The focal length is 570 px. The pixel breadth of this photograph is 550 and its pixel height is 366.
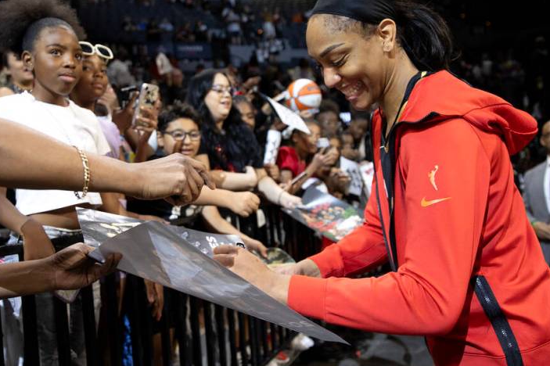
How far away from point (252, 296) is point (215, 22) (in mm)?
21032

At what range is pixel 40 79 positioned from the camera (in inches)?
110

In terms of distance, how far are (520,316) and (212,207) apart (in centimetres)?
225

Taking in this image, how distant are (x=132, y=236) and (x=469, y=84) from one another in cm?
103

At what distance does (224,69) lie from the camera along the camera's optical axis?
185 inches

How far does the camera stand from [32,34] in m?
2.88

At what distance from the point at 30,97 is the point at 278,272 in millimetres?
1744

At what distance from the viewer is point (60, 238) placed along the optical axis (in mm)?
2213

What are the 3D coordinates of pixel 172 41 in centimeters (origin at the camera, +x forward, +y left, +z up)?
(1882, 343, 476)

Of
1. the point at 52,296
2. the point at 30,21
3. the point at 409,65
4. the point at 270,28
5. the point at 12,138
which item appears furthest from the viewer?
the point at 270,28

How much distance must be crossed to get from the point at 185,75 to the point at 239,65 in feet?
7.17

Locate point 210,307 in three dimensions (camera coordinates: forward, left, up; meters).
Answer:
(3.31, 0.38, -0.72)

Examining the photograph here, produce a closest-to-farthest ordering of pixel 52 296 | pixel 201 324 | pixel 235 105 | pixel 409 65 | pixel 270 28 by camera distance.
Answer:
pixel 409 65, pixel 52 296, pixel 201 324, pixel 235 105, pixel 270 28

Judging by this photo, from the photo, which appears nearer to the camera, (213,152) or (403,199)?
(403,199)

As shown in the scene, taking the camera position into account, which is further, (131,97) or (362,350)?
(362,350)

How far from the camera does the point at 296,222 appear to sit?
193 inches

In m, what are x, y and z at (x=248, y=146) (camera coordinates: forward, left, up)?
(4.55, 0.21, 0.29)

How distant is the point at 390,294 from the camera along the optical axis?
1398 millimetres

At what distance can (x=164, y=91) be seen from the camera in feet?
32.3

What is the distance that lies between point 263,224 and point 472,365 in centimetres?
274

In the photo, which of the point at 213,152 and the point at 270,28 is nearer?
the point at 213,152

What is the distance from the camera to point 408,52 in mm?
1724

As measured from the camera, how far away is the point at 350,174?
20.7ft
